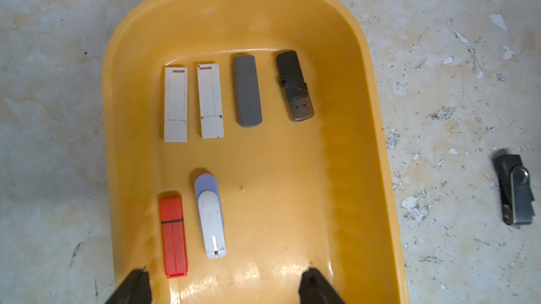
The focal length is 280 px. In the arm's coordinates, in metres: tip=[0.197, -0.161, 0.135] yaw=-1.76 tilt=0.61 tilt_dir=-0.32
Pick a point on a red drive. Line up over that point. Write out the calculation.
Red drive: pixel (172, 217)
Going straight down, the gripper lands at: (218, 218)
Offset right in the image ≈ -0.036 m
Offset up in the image ≈ 0.000 m
Image right, in the arm's axes = (cos(yaw), sin(yaw)) = (cos(-1.76), sin(-1.76)) = (-0.188, -0.982)
Image up, in the arm's axes = (-sin(yaw), cos(yaw)) = (0.982, -0.188)
Move = offset right · image right + offset up · image up = -0.036 · (-0.188, -0.982) + 0.000 · (0.982, -0.188) = (0.007, 0.035) m
Target = tip + move = (0.197, -0.161) + (0.007, 0.035) = (0.204, -0.126) m
Length of the move = √(0.007² + 0.035²) = 0.036 m
Lined up already (within 0.02 m)? 0.036 ≥ 0.02, so no
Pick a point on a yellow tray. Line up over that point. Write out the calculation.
Yellow tray: pixel (303, 176)
Going straight down, the gripper lands at: (218, 218)
Offset right in the image ≈ 0.070 m
Offset up in the image ≈ 0.029 m
Image right, in the arm's axes = (cos(yaw), sin(yaw)) = (cos(-1.76), sin(-1.76)) = (-0.188, -0.982)
Image up, in the arm's axes = (-sin(yaw), cos(yaw)) = (0.982, -0.188)
Move = offset right · image right + offset up · image up = 0.070 · (-0.188, -0.982) + 0.029 · (0.982, -0.188) = (0.015, -0.074) m
Target = tip + move = (0.197, -0.161) + (0.015, -0.074) = (0.212, -0.235) m
Length of the move = √(0.015² + (-0.074)²) = 0.076 m
Lined up already (within 0.02 m)? 0.076 ≥ 0.02, so no
